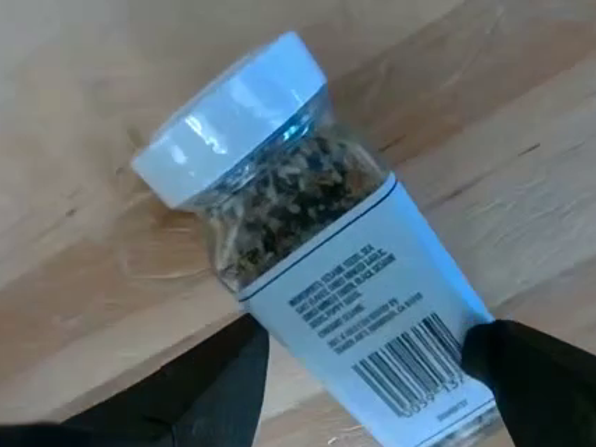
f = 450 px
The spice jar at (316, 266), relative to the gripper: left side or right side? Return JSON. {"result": "left"}
